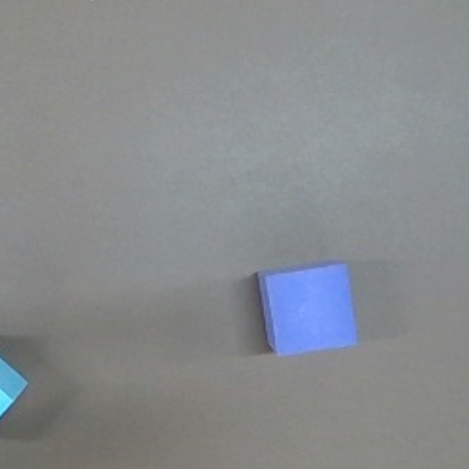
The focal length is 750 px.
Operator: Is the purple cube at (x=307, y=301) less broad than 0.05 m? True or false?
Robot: False.
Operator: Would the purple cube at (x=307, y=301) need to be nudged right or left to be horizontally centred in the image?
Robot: Left.
